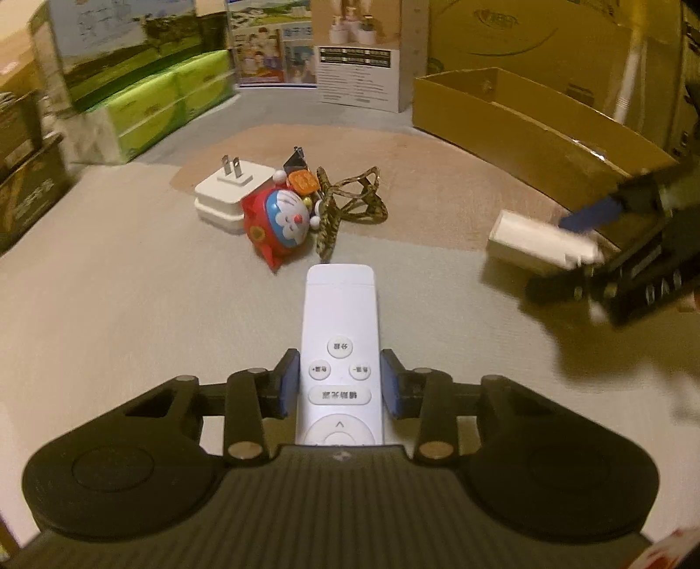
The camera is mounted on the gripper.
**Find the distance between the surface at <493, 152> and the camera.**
Around 11.7 in.

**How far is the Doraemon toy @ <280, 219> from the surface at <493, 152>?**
Around 9.4 in.

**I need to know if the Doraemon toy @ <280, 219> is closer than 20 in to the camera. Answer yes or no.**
Yes.

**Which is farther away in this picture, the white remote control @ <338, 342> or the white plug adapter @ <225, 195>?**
The white plug adapter.

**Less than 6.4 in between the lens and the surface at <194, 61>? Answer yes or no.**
No.

